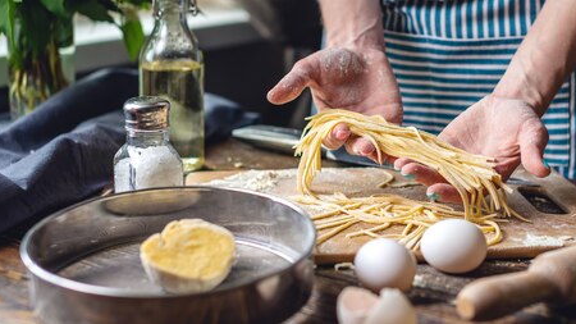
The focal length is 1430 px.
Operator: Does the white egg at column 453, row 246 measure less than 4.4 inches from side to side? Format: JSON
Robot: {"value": true}
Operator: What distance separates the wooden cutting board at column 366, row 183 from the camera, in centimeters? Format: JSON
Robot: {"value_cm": 160.0}
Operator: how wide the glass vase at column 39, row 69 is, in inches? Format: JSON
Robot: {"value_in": 3.3}
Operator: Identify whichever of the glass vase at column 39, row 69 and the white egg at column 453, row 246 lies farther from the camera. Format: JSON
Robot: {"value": "glass vase"}
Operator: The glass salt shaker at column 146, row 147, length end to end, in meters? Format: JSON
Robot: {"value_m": 0.092}
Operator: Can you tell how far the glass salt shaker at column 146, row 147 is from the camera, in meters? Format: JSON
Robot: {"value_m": 1.462}
